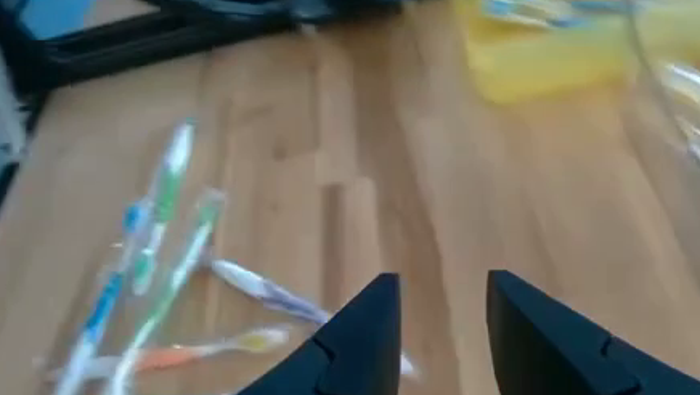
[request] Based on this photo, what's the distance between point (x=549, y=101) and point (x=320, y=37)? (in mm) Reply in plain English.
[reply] The distance is about 247 mm.
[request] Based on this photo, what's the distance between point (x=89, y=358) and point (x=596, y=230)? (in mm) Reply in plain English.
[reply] The distance is about 358 mm.
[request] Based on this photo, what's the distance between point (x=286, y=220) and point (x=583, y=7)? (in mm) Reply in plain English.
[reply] The distance is about 317 mm.
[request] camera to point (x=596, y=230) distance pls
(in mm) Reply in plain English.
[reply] About 330 mm from the camera.
